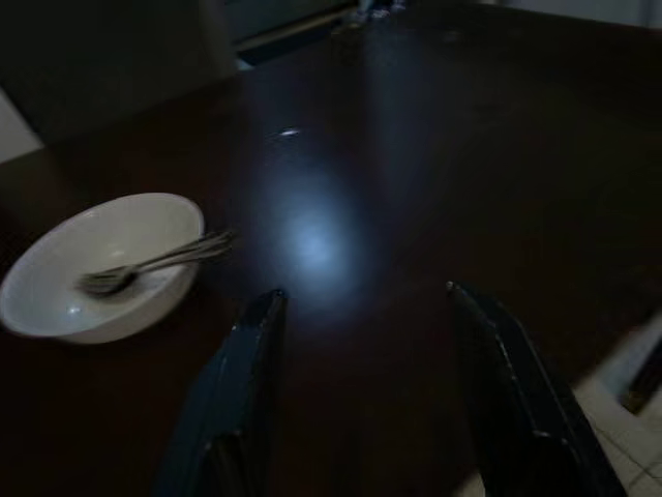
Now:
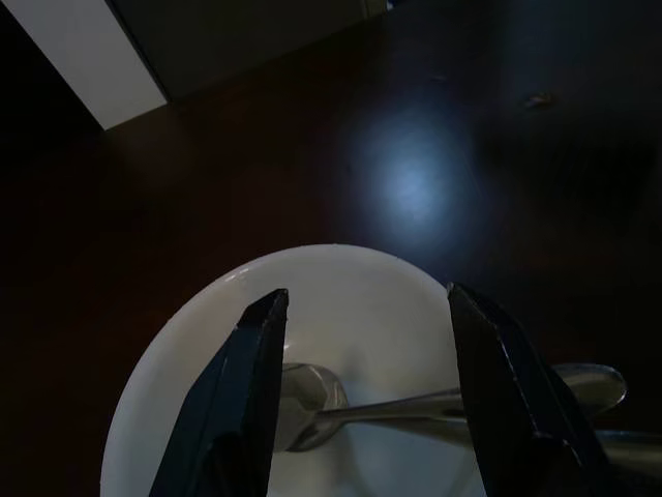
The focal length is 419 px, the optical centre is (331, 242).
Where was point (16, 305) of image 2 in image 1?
out of view
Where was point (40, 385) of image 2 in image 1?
out of view
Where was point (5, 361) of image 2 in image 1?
out of view
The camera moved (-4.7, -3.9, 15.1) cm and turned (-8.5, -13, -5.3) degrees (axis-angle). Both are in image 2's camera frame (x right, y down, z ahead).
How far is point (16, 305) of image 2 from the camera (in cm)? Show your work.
Same point in image 1: out of view, so can't triangulate
Depth by eye ≈ 31.3 cm
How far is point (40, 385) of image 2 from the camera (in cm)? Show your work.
Same point in image 1: out of view, so can't triangulate
Depth by eye ≈ 25.2 cm
